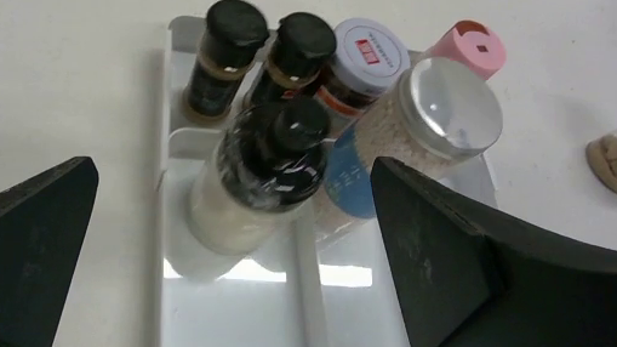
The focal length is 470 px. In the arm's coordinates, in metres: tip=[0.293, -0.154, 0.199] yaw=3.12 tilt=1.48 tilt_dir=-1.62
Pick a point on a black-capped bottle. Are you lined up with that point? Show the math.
Black-capped bottle: at (306, 43)
Spot straight below the gripper: (148, 297)
Gap right in the image ≈ 0.069 m
Gap up in the image ≈ 0.140 m
Image right, in the arm's axes = (cos(yaw), sin(yaw)) = (cos(3.12), sin(3.12)) = (-1.000, 0.022)
Image up, in the arm's axes = (-sin(yaw), cos(yaw)) = (-0.022, -1.000)
Move = gap right × image right + gap up × image up = 0.069 × (-1.000, 0.022) + 0.140 × (-0.022, -1.000) = (-0.072, -0.138) m
Goal = tip + move = (0.293, -0.154) + (-0.072, -0.138) = (0.221, -0.292) m
Length of the move = √((-0.072)² + (-0.138)²) = 0.156 m
Lined up (within 0.02 m)? 0.156 ≥ 0.02, so no
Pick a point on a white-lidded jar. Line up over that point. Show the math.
White-lidded jar: at (367, 63)
Spot straight below the gripper: (148, 297)
Gap right in the image ≈ 0.119 m
Gap up in the image ≈ 0.143 m
Image right, in the arm's axes = (cos(yaw), sin(yaw)) = (cos(3.12), sin(3.12)) = (-1.000, 0.022)
Image up, in the arm's axes = (-sin(yaw), cos(yaw)) = (-0.022, -1.000)
Move = gap right × image right + gap up × image up = 0.119 × (-1.000, 0.022) + 0.143 × (-0.022, -1.000) = (-0.122, -0.140) m
Goal = tip + move = (0.293, -0.154) + (-0.122, -0.140) = (0.171, -0.294) m
Length of the move = √((-0.122)² + (-0.140)²) = 0.186 m
Lined up before moving (within 0.02 m)? 0.186 ≥ 0.02, so no
